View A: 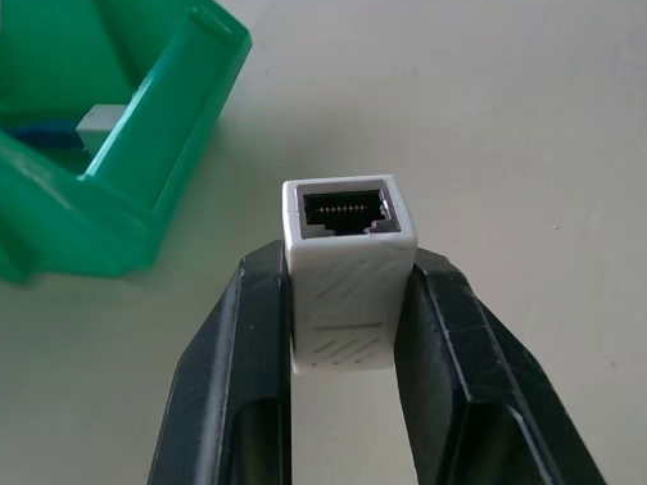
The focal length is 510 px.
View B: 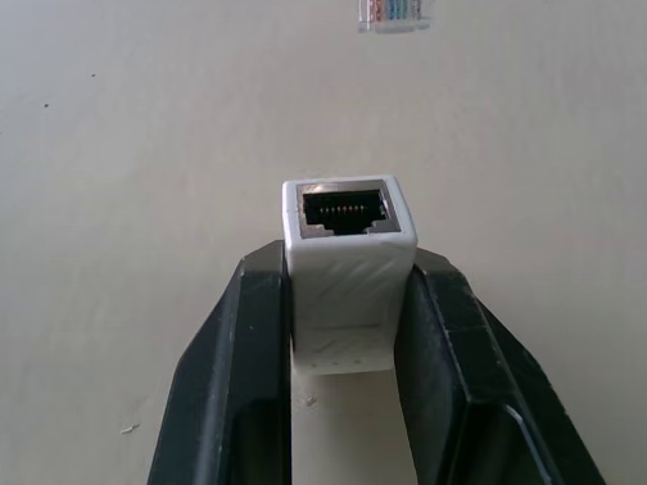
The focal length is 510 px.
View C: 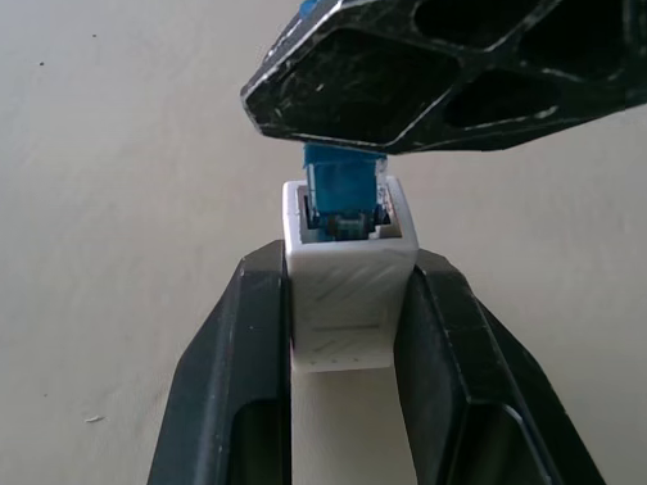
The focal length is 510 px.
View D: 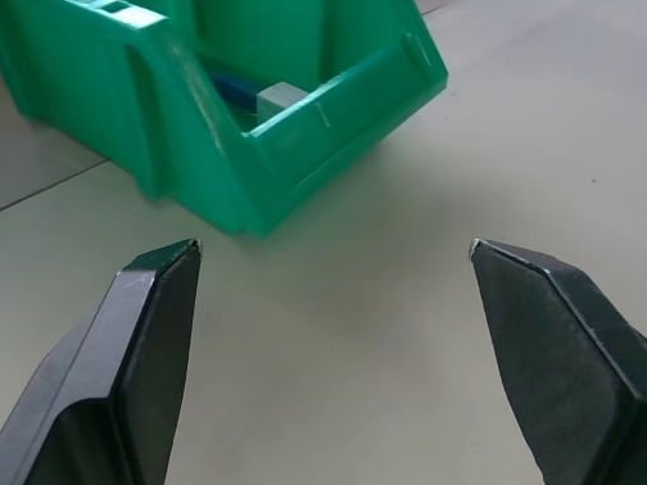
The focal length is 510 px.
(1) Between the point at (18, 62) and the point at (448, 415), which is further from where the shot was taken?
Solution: the point at (18, 62)
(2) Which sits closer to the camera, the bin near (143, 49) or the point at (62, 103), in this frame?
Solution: the bin near (143, 49)
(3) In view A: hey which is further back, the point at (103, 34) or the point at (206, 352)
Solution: the point at (103, 34)
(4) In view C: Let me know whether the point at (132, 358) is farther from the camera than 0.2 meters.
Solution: no
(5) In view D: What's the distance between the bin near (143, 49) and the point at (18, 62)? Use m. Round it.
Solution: 0.11 meters
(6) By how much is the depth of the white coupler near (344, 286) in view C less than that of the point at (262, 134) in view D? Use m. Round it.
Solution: 0.08 meters
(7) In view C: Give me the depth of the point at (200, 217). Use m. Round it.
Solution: 0.12 meters
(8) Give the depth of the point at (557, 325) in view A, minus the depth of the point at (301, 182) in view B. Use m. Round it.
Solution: 0.06 meters
